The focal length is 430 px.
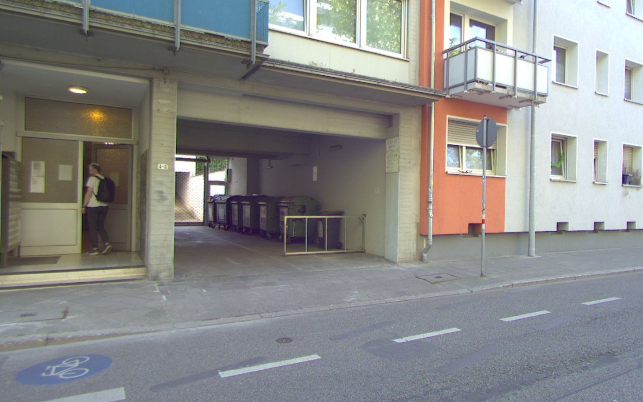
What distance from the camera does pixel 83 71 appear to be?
7407mm

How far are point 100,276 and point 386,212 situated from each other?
5.99 metres

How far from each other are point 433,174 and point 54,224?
822 cm

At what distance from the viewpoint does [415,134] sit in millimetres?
10167

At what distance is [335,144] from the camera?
12749mm

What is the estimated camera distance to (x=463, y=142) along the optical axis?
11077 mm

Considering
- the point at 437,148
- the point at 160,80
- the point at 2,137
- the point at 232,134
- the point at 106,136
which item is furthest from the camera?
the point at 232,134

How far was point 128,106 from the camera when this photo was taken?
9.73m

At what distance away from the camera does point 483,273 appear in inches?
343

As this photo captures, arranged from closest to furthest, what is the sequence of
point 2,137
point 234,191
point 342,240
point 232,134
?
1. point 2,137
2. point 342,240
3. point 232,134
4. point 234,191

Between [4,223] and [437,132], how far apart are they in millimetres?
9196

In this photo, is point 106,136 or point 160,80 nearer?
point 160,80

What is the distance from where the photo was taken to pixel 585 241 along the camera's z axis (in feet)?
43.8

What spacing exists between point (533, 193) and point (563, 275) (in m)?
3.54

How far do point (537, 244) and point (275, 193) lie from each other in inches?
329

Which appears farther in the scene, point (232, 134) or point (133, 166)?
point (232, 134)

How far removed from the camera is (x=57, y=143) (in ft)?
30.2

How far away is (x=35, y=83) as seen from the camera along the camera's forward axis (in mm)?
8361

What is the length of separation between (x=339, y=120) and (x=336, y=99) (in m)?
0.70

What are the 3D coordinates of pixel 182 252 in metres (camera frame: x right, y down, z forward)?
(-3.26, 1.15, 10.50)

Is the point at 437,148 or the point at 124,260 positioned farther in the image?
the point at 437,148

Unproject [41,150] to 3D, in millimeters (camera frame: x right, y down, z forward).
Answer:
(-5580, -963, 9069)

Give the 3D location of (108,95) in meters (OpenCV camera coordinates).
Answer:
(-4.39, -2.10, 9.29)
